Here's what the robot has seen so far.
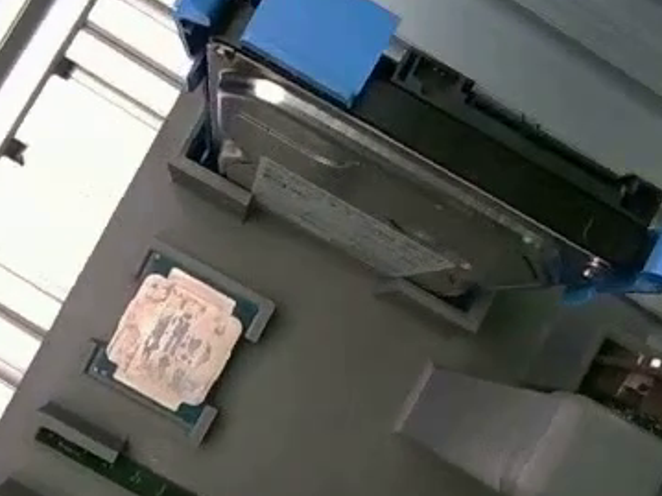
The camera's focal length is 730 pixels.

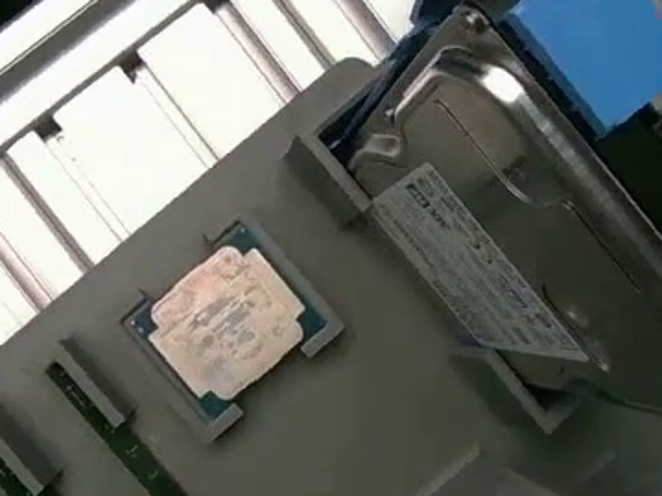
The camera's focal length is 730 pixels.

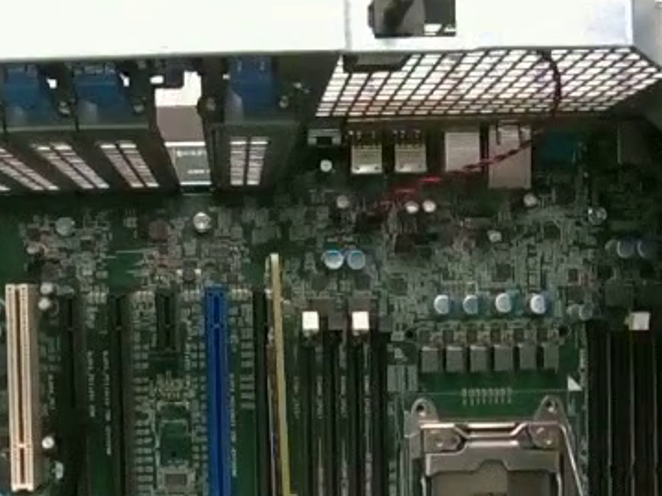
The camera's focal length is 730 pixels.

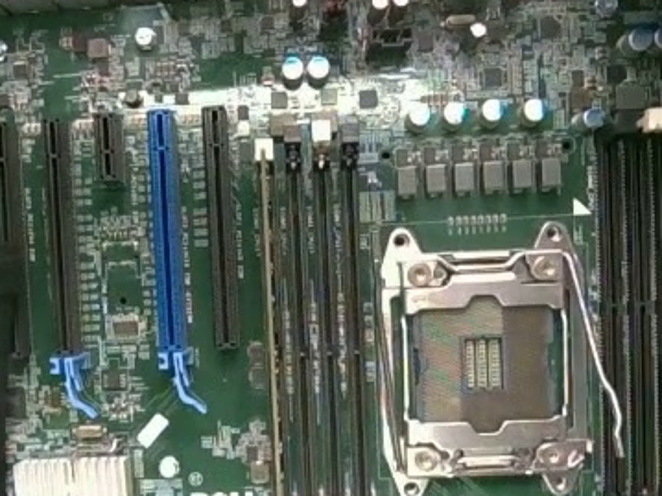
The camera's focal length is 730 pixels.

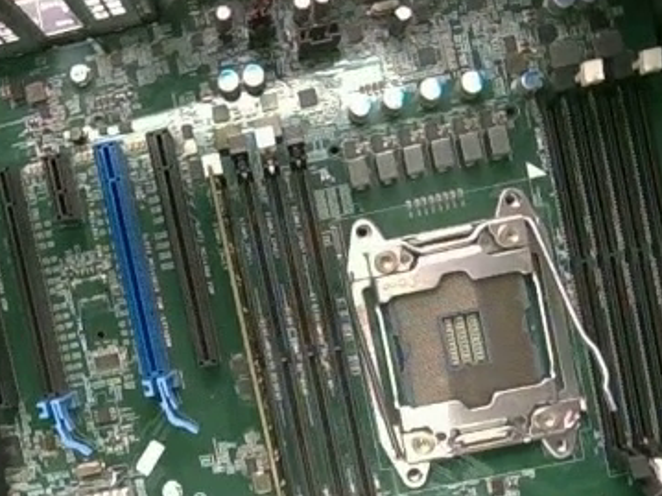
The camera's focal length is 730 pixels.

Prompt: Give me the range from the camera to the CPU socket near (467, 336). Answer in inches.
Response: About 11.0 inches.

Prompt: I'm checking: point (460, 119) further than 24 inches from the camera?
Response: Nope.

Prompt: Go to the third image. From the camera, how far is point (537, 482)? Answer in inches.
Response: About 12.5 inches.

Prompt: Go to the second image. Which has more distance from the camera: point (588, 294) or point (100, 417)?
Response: Point (100, 417).

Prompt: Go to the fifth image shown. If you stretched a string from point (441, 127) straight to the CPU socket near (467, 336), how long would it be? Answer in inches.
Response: About 3.1 inches.

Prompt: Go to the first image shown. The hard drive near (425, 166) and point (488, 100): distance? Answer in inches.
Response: About 0.7 inches.

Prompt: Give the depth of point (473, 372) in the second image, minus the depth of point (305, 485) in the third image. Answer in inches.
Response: -1.7 inches.

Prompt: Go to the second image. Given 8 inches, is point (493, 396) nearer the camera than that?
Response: Nope.

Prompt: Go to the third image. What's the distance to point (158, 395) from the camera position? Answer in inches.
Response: About 11.9 inches.

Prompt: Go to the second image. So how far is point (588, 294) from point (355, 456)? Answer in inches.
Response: About 5.3 inches.

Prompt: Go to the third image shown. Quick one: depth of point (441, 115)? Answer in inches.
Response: About 11.5 inches.

